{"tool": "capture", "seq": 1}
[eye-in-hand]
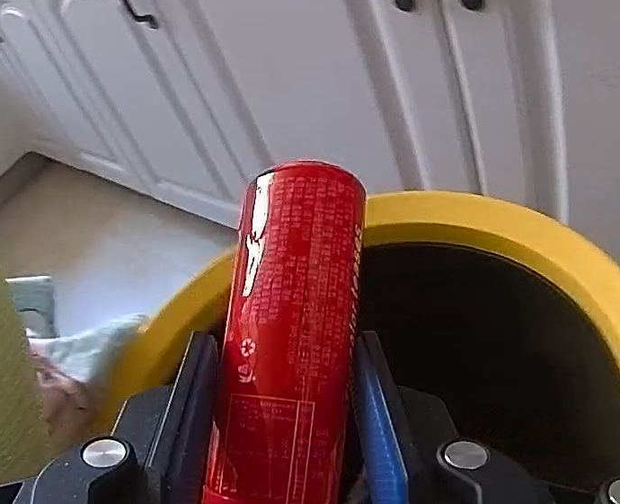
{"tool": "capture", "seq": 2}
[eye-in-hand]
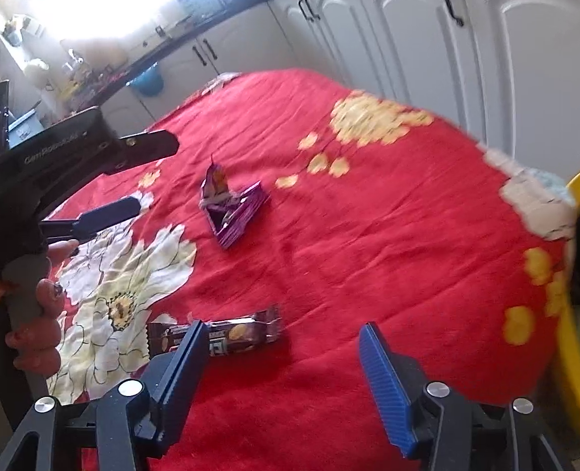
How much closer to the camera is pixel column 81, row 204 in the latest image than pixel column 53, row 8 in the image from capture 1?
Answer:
34.3 cm
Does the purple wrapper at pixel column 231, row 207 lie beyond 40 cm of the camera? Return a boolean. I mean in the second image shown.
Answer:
false
